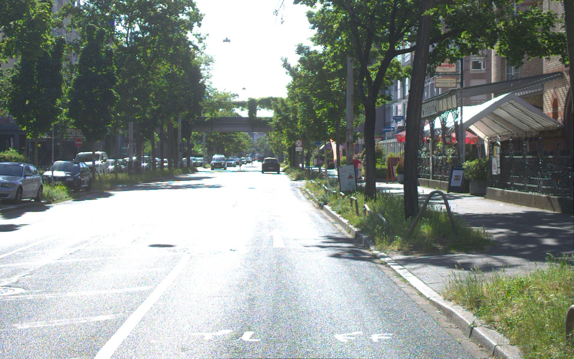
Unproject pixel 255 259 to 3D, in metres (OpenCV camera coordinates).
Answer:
(-0.45, 1.29, 15.85)

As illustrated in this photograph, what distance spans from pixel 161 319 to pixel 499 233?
10202 millimetres

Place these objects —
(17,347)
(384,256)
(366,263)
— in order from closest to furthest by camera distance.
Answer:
(17,347), (366,263), (384,256)

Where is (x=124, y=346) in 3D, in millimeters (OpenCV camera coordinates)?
(-1317, 1391, 8386)

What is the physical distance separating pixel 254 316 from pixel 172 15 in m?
60.5

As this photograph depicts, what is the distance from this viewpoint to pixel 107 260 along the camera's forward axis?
50.9 feet

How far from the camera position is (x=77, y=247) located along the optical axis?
1771cm

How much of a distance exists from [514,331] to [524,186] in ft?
67.4

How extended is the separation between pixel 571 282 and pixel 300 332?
104 inches

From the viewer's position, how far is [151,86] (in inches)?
2840

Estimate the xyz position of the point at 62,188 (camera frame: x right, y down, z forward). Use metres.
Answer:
(-9.28, 0.51, 42.73)

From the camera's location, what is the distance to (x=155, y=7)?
70097 millimetres

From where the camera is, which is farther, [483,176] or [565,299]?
[483,176]

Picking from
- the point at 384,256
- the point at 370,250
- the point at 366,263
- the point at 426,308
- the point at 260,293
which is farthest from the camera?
the point at 370,250

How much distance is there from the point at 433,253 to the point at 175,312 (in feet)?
24.1

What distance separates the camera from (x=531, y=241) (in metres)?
17.3

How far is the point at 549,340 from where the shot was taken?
7.50m

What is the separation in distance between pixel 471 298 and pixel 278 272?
4265mm

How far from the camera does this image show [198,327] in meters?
9.39

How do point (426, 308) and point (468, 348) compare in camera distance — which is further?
point (426, 308)

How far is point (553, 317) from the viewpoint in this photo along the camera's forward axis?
27.6ft

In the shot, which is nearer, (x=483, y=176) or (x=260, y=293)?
(x=260, y=293)

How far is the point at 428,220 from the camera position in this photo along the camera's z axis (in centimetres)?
2006
